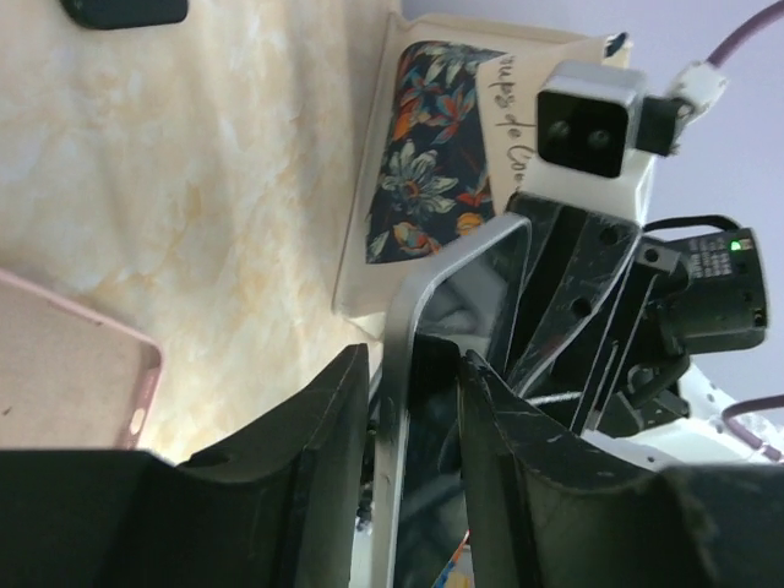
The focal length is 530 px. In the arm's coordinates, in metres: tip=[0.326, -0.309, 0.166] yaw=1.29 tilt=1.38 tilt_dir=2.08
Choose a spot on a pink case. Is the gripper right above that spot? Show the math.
Pink case: at (15, 370)
Going straight down, the gripper lands at: (0, 336)
Error right in the picture: about 0.005 m
Error up in the picture: about -0.013 m
Picture right, in the arm's axes = (cos(yaw), sin(yaw)) = (cos(1.29), sin(1.29)) = (0.277, 0.961)
Picture up, in the arm's axes = (-sin(yaw), cos(yaw)) = (-0.961, 0.277)
Move = error right * picture right + error up * picture up = 0.005 * (0.277, 0.961) + (-0.013) * (-0.961, 0.277) = (0.014, 0.001) m
Target = tip + move = (0.326, -0.309) + (0.014, 0.001) = (0.340, -0.308) m
Length of the move = sqrt(0.014^2 + 0.001^2) = 0.014 m
Lined up (within 0.02 m)? 0.014 < 0.02, so yes
